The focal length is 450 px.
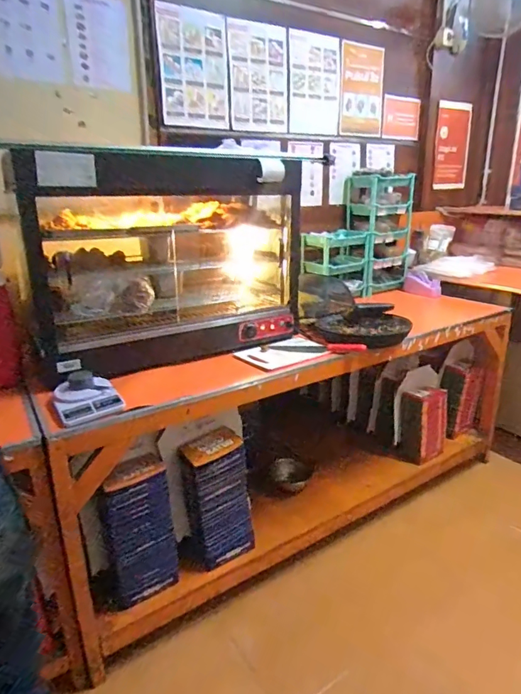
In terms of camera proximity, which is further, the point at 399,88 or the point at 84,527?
the point at 399,88

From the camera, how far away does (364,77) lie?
2.134 metres

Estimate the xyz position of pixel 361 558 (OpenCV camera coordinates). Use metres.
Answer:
(0.369, 0.774, 1.657)

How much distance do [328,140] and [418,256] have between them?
33.23 inches

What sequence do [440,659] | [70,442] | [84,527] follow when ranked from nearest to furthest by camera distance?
[70,442]
[84,527]
[440,659]

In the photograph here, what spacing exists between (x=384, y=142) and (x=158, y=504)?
2.061 m

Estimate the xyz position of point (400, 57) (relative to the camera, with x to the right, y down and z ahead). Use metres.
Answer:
(0.718, -1.491, 2.255)

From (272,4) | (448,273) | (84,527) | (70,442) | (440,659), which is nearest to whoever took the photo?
(70,442)

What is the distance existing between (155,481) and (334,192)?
1.604m

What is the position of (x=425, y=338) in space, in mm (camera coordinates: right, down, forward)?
(644, -35, 1742)

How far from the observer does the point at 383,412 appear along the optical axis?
211.9 cm

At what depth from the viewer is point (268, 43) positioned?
1.808m

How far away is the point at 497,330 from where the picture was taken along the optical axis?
78.39 inches

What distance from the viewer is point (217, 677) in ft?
4.290

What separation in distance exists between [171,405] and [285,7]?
174.5 centimetres

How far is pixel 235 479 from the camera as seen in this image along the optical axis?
147.6cm

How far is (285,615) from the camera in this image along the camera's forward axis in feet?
4.828

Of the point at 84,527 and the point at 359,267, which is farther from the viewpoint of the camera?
the point at 359,267

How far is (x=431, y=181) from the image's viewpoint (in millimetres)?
2516

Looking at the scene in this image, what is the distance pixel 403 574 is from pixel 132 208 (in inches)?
65.65

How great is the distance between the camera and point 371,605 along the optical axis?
1539 millimetres

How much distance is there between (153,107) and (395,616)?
2019mm

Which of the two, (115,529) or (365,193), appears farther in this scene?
(365,193)
